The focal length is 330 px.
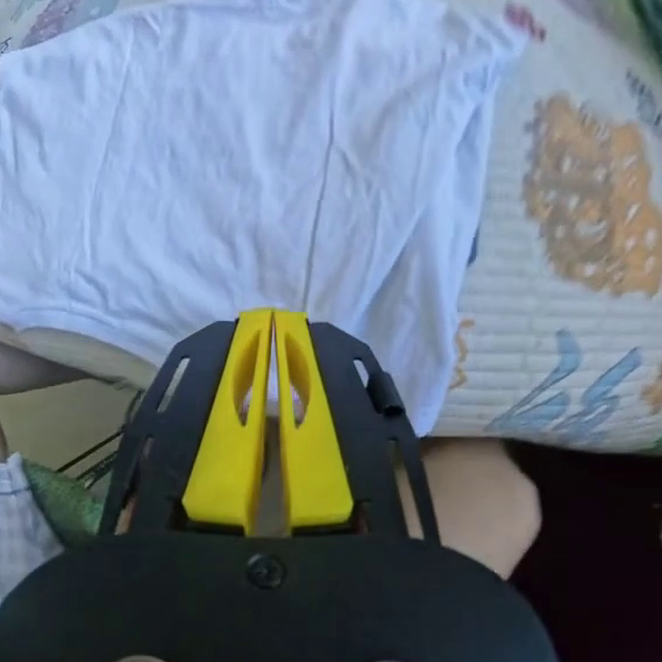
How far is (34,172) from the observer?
0.691ft

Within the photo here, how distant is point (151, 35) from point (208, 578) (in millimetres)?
363

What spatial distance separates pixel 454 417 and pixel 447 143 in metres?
0.192

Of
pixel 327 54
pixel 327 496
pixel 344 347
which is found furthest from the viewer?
pixel 327 54

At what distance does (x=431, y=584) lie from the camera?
0.046 meters

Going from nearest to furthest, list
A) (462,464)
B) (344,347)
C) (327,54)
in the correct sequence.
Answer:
(344,347) → (327,54) → (462,464)

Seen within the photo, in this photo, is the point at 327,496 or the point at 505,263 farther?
the point at 505,263

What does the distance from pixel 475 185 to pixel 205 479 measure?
0.233 meters

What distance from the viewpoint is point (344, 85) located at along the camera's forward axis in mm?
190

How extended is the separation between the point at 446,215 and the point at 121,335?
248 mm

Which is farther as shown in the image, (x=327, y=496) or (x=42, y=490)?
(x=42, y=490)

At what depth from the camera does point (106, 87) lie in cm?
19.8

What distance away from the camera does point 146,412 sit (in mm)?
72

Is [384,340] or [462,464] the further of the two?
[462,464]

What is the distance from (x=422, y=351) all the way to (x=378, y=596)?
0.524 feet

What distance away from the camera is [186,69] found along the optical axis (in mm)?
186

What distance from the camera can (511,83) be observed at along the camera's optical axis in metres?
0.197

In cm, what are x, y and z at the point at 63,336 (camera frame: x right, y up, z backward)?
(-24.5, -0.7, -23.6)

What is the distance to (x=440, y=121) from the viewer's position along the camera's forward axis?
0.201 meters

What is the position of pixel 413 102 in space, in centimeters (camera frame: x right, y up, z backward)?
(6.5, 15.9, -19.8)

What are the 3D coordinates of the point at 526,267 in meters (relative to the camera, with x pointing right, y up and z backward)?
(0.138, 0.043, -0.207)

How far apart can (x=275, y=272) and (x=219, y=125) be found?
0.114 metres

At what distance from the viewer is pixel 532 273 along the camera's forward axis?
20.8 centimetres
